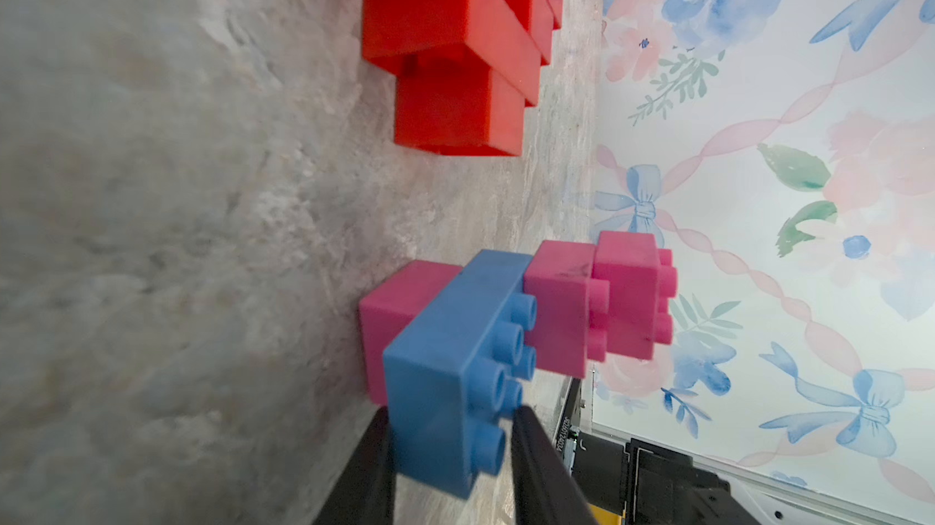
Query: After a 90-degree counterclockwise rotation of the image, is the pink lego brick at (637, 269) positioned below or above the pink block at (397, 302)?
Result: Above
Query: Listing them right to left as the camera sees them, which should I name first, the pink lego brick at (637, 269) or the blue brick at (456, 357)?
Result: The pink lego brick
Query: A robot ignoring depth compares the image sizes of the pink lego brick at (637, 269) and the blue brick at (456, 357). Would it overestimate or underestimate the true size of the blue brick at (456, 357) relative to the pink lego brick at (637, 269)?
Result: Overestimate
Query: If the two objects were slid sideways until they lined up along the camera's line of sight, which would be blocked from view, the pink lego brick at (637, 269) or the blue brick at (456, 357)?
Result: The pink lego brick
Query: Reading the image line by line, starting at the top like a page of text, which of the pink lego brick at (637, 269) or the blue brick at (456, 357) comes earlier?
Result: The pink lego brick
